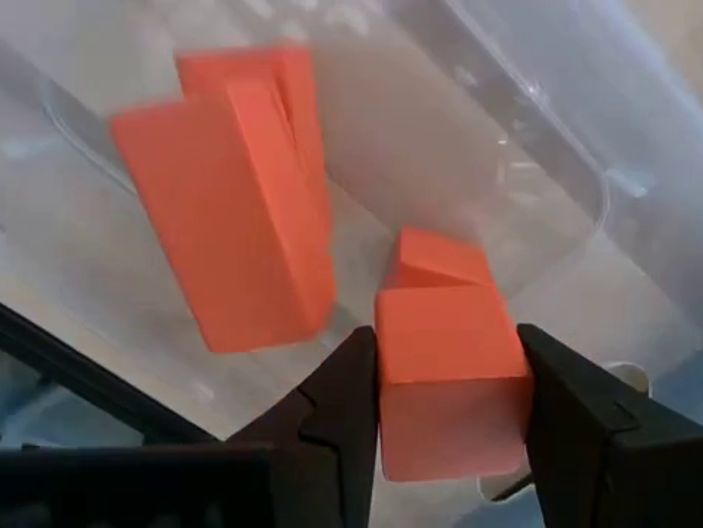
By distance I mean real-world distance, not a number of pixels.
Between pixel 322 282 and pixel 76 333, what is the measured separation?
0.14m

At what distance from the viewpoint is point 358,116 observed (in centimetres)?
15.9

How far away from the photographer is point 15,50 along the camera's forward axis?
0.543 feet

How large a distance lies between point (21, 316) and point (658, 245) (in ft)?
0.84

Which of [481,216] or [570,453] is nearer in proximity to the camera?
[570,453]

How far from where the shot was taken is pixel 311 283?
4.68 inches

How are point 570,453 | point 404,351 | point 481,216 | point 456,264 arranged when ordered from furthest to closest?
point 481,216 → point 456,264 → point 404,351 → point 570,453

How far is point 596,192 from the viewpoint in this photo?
15.9 centimetres

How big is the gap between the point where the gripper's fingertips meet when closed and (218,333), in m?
0.06

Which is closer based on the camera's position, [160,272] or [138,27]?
[138,27]

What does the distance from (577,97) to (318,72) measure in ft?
0.28

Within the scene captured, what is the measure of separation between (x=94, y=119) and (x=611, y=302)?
0.655 feet

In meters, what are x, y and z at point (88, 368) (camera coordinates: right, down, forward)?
(-0.113, 0.045, 0.217)

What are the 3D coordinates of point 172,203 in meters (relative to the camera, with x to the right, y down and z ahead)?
(-0.038, -0.013, 0.107)

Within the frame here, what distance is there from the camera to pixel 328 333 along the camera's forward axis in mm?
196

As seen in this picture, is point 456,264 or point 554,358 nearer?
point 554,358

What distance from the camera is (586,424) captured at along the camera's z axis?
6.4 cm

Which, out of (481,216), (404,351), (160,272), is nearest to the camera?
(404,351)

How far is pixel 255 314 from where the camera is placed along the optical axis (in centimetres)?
11.7

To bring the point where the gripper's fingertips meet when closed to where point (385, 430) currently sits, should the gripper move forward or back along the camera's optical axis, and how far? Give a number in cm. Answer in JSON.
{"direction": "back", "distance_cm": 1.9}

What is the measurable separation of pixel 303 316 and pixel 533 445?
59 mm

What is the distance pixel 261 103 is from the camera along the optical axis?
105 millimetres

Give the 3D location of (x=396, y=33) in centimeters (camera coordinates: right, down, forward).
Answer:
(1.4, -7.2, 14.7)

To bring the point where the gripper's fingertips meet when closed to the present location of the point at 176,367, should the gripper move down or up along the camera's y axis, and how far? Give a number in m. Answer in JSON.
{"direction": "down", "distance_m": 0.026}

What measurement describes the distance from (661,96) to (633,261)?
0.06 meters

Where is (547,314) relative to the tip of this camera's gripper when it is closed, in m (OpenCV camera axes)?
(0.055, 0.001, 0.074)

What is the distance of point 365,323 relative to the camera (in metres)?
0.19
